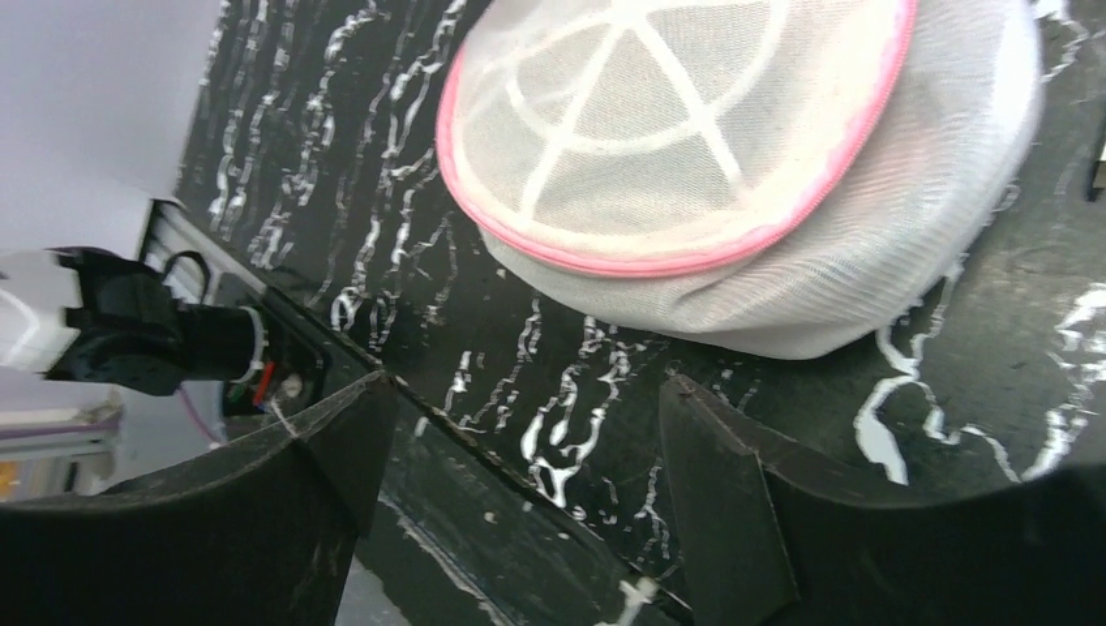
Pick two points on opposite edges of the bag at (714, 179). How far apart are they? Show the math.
Real span ≈ 17.6 cm
Edges: (444, 179), (1010, 179)
Span in pixels = 1010 − 444 = 566 px
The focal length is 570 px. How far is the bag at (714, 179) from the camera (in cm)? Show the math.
Depth = focal length × real span ÷ span in pixels = 570 × 17.6 ÷ 566 = 17.7 cm
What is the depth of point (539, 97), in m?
0.18
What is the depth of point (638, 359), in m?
0.28
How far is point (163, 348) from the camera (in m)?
0.39
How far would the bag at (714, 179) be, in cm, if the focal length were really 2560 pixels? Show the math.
Depth = focal length × real span ÷ span in pixels = 2560 × 17.6 ÷ 566 = 79.6 cm
